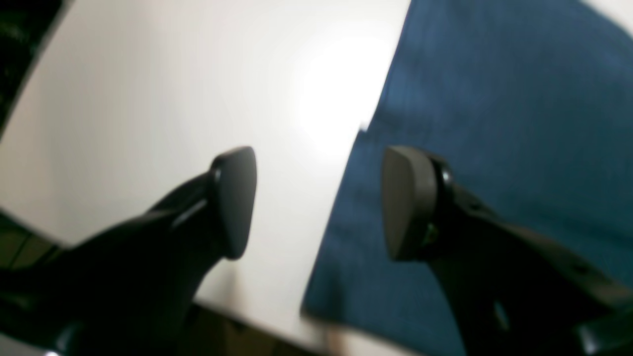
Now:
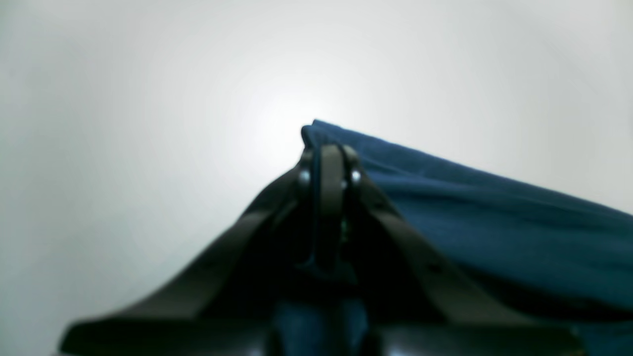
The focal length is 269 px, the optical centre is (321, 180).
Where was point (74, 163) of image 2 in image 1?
[276, 60]
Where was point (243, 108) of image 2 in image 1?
[377, 31]
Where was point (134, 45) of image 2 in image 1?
out of view
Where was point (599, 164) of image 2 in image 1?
out of view
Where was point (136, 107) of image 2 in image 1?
[309, 27]
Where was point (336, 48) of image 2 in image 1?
out of view
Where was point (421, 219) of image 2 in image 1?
[497, 113]
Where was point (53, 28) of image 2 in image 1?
out of view
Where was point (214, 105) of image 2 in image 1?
[358, 28]
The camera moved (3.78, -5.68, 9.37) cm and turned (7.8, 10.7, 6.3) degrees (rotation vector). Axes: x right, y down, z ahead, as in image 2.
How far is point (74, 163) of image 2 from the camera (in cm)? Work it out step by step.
In image 1: (276, 60)
Lens distortion: small
Without the rotation = (276, 60) rotated by (-7.8, -10.7, -6.3) degrees = (214, 105)
Parallax in x = 214 - 74 = 140 px
Pixels from centre = 214 - 321 = -107 px
Depth = (focal length * move right - pixels from centre * move ahead) / parallax = (269 * 3.78 - (-107) * 9.37) / 140 = (1016.82 - (-1002.59)) / 140 = 2019.41 / 140 = 14.4 cm
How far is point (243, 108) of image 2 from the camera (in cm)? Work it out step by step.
In image 1: (377, 31)
Lens distortion: small
Without the rotation = (377, 31) rotated by (-7.8, -10.7, -6.3) degrees = (311, 75)
Parallax in x = 311 - 243 = 68 px
Pixels from centre = 311 - 321 = -10 px
Depth = (focal length * move right - pixels from centre * move ahead) / parallax = (269 * 3.78 - (-10) * 9.37) / 68 = (1016.82 - (-93.7)) / 68 = 1110.52 / 68 = 16.3 cm
